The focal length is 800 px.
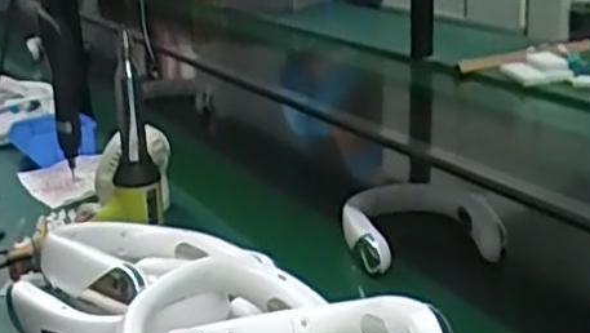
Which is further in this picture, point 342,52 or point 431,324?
point 342,52

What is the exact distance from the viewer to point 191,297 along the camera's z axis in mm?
758

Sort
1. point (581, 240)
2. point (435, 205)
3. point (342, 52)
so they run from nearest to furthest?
point (435, 205) < point (581, 240) < point (342, 52)

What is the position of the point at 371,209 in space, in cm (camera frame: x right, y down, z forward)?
(10.8, 6.2, 114.6)

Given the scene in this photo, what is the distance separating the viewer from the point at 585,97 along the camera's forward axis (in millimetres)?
1709

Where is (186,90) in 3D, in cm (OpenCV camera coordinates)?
(-23.5, -16.4, 172.6)

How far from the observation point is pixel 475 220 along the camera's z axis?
3.434 feet

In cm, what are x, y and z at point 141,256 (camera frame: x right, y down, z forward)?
(-18.2, 10.7, 94.5)

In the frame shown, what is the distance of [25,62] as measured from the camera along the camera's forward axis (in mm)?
1987

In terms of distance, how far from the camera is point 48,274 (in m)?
0.789

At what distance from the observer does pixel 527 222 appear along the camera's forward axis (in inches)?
86.83

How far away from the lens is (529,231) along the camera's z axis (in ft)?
7.260

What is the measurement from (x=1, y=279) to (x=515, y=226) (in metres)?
1.569

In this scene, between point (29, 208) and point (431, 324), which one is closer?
point (431, 324)

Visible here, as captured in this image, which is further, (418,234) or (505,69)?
(505,69)

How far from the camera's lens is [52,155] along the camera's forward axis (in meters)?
1.385

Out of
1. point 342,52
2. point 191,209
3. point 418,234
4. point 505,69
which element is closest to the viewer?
point 418,234

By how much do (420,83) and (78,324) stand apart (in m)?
1.536

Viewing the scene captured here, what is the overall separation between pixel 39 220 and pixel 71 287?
0.405m

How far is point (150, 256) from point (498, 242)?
433mm

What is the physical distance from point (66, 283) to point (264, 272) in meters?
0.194

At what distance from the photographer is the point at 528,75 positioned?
6.109 feet

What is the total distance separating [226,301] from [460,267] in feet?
1.100
